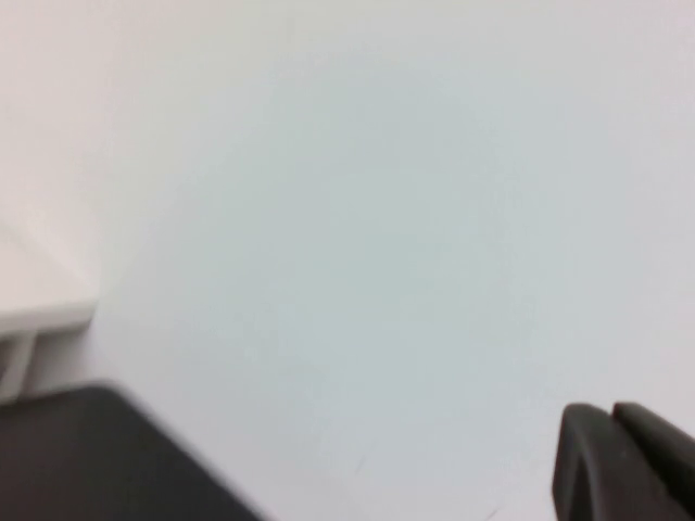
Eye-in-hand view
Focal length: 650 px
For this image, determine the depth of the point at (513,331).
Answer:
21 inches.
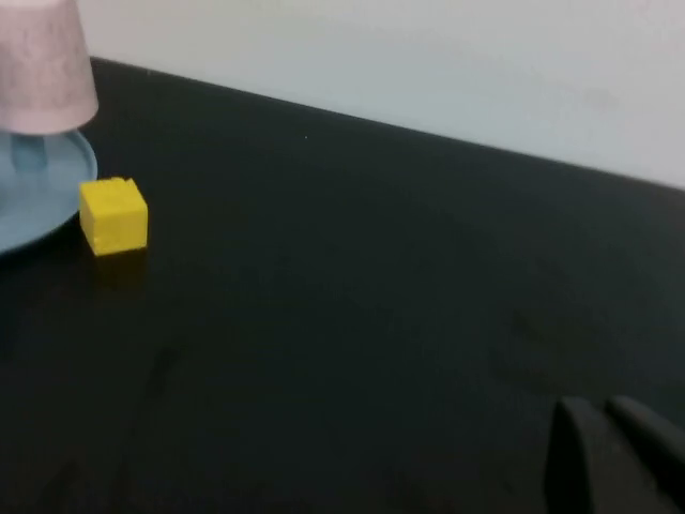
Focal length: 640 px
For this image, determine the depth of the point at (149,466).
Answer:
11 inches.
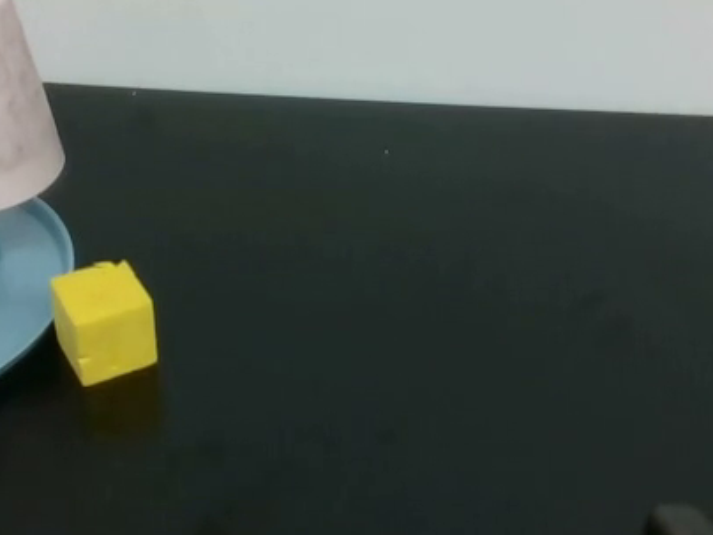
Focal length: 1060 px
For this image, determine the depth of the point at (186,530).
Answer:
13 inches.
